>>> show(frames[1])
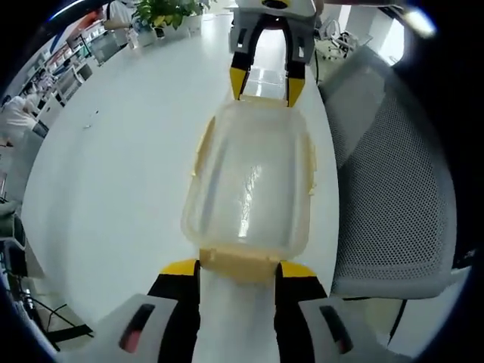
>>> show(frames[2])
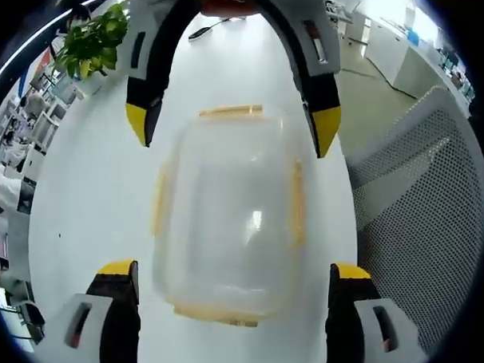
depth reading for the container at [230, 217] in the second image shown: 0.19 m
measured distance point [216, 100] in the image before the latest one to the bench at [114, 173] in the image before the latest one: 0.23 m
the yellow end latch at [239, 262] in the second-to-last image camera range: 0.11 m
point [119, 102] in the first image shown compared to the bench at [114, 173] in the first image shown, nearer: The bench at [114, 173] in the first image shown
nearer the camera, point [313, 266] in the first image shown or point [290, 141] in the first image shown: Point [313, 266] in the first image shown
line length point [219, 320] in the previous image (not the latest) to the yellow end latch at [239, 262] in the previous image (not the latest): 0.12 m
